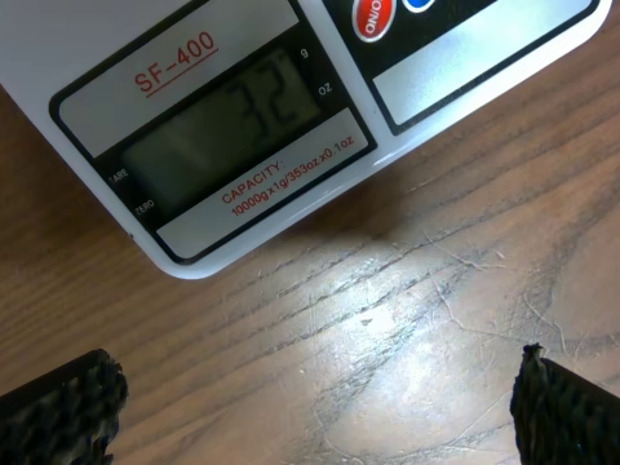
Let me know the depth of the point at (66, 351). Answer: 148 millimeters
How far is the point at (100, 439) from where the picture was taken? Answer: 92 millimeters
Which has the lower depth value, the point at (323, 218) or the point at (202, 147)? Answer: The point at (202, 147)
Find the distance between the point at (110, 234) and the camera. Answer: 139 millimeters
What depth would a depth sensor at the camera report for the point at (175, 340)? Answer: 149 millimeters
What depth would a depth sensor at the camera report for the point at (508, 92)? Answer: 132 millimeters
